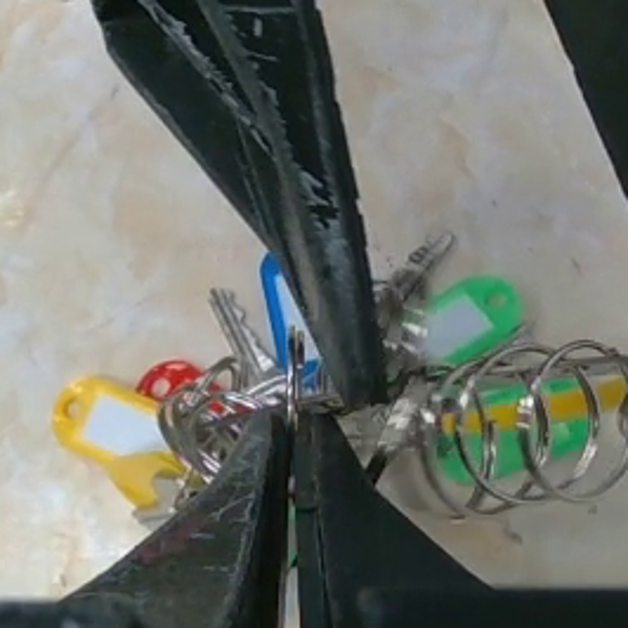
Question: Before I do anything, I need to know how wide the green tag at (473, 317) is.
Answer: 30 mm.

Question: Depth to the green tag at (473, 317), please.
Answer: 263 mm.

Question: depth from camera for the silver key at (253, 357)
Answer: 265 mm.

